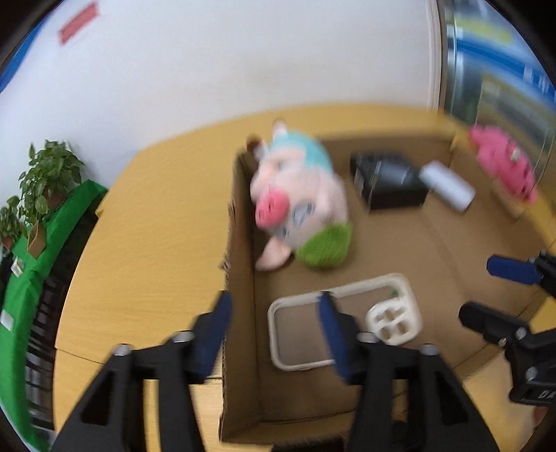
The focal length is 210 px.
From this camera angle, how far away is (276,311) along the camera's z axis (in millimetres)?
207

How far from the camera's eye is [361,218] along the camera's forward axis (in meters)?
0.27

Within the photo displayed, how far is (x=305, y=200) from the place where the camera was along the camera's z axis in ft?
0.66

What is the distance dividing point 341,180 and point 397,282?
0.635ft

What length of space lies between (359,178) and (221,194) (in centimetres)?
23.3

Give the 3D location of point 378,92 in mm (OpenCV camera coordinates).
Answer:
(425, -605, 649)

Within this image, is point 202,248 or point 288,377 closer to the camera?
point 288,377

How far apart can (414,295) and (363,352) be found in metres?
0.17

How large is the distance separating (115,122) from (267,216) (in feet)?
2.93

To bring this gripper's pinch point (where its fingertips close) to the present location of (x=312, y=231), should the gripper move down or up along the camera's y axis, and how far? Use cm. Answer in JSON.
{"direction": "up", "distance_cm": 4.3}

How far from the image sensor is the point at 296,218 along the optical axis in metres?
0.21

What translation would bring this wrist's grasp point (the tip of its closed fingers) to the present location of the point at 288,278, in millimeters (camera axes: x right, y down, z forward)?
(15, 8, 99)

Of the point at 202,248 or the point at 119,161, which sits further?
the point at 119,161

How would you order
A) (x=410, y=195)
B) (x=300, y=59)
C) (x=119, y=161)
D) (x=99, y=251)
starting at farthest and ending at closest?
(x=119, y=161)
(x=300, y=59)
(x=99, y=251)
(x=410, y=195)

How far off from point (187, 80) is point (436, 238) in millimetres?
847

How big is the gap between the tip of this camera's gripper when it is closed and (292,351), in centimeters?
8.6

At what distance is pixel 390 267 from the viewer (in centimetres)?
21.7

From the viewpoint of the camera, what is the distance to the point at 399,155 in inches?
11.23

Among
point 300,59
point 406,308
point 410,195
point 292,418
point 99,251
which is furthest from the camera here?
point 300,59

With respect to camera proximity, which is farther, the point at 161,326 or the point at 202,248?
the point at 202,248

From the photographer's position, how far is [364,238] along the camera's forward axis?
0.25 metres

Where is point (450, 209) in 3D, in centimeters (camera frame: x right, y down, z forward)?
(28.0, -4.7, 25.3)

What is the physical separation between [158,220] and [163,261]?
0.11 metres

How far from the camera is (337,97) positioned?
67.4cm

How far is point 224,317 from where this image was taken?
0.10m

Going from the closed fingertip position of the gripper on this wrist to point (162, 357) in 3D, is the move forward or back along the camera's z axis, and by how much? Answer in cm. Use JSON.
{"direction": "back", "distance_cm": 6.8}

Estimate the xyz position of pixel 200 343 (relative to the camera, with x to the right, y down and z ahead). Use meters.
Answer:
(-0.029, 0.040, 0.072)
